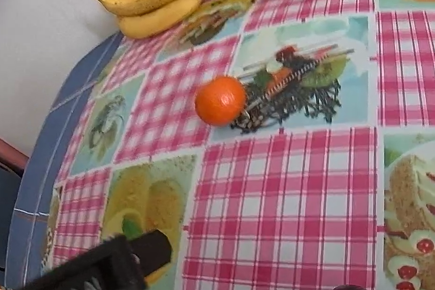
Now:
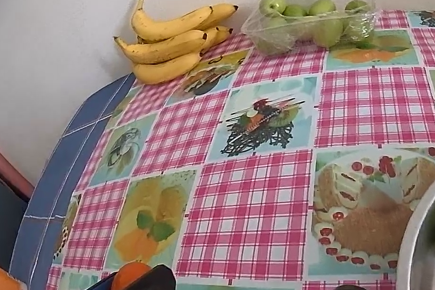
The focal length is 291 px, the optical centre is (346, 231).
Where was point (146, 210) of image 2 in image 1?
[132, 214]
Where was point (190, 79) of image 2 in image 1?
[187, 26]
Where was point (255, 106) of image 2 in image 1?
[278, 57]
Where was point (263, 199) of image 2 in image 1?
[302, 209]
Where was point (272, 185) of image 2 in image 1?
[315, 186]
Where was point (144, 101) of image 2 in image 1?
[132, 60]
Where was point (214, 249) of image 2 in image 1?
[230, 288]
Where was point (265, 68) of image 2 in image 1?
[290, 5]
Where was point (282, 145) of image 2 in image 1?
[326, 119]
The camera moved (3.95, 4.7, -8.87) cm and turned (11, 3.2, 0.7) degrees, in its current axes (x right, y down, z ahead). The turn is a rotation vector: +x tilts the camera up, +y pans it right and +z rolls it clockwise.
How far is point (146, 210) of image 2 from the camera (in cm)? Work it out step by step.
Match in image 1: (132, 214)
Lens distortion: too large to triangulate
Depth ≈ 26.5 cm
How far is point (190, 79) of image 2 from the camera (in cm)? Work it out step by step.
Match in image 1: (187, 26)
Lens distortion: too large to triangulate
Depth ≈ 37.0 cm
